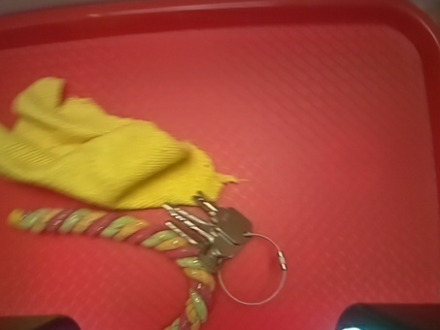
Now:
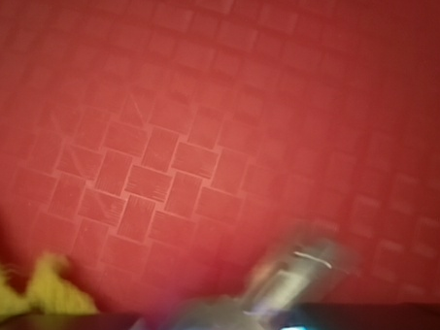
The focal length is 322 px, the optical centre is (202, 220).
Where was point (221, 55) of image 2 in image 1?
[300, 179]
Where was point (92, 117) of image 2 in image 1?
[256, 183]
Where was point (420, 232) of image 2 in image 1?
[335, 252]
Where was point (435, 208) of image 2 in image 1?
[343, 248]
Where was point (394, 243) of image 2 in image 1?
[326, 252]
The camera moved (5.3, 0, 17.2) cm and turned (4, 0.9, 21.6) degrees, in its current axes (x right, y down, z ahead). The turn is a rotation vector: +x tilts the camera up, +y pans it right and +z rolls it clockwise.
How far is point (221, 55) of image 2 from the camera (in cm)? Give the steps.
In image 1: (300, 179)
Lens distortion: small
Corrected for the turn = (300, 179) rotated by (-4, -0.9, -21.6) degrees = (276, 170)
Disparity in y = 170 − 55 = 115 px
Pixels from centre = 170 − 220 = -50 px
Depth = (focal length × move down − pixels from centre × move ahead) / disparity = (322 × 0 − (-50) × 17.2) / 115 = (0 − (-860)) / 115 = 860 / 115 = 7.5 cm
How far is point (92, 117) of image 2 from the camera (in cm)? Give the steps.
In image 1: (256, 183)
Lens distortion: small
Corrected for the turn = (256, 183) rotated by (-4, -0.9, -21.6) degrees = (237, 189)
Disparity in x = 237 − 92 = 145 px
Pixels from centre = 237 − 202 = 35 px
Depth = (focal length × move right − pixels from centre × move ahead) / disparity = (322 × 5.3 − 35 × 17.2) / 145 = (1706.6 − 602) / 145 = 1104.6 / 145 = 7.6 cm
